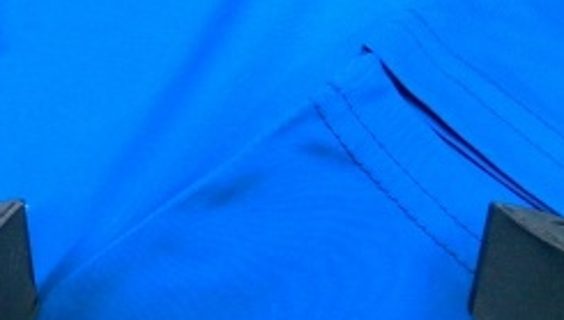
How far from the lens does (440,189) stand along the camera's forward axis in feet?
0.394

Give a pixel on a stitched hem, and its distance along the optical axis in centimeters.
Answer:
(387, 155), 12.4 centimeters

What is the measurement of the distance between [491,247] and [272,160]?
49mm

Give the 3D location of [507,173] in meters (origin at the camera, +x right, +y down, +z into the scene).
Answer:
(0.052, 0.004, 0.126)

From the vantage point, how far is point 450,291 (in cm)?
10.9

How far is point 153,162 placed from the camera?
4.38 inches

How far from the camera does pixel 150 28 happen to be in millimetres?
134

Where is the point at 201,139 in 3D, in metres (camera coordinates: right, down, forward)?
(-0.019, -0.005, 0.118)

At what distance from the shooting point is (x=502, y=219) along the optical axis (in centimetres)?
9.1

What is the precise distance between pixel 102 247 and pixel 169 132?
32 mm

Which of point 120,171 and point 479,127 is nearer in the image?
point 120,171

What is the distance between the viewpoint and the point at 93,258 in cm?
9.7

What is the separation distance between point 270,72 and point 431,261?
61 mm

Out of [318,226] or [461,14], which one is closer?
[318,226]

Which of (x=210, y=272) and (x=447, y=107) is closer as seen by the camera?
(x=210, y=272)

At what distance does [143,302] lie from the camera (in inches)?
3.78

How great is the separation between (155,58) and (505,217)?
87 millimetres

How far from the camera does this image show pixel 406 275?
0.110 meters
